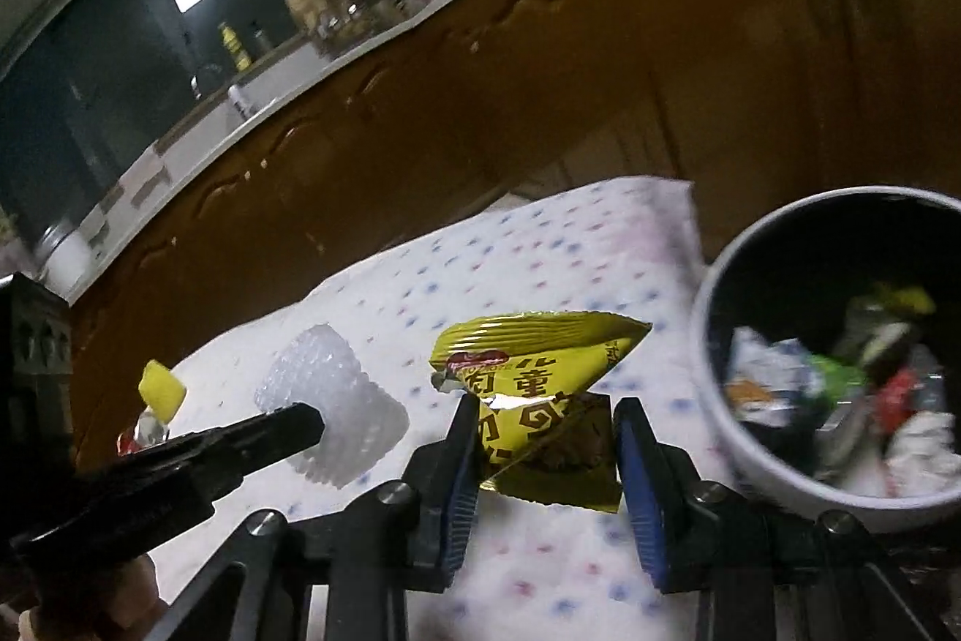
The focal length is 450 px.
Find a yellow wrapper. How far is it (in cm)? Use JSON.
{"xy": [546, 437], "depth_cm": 9.9}
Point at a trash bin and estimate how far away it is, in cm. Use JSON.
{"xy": [786, 279], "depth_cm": 25.4}
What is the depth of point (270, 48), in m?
1.457
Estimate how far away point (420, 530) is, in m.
0.071
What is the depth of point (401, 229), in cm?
152.2
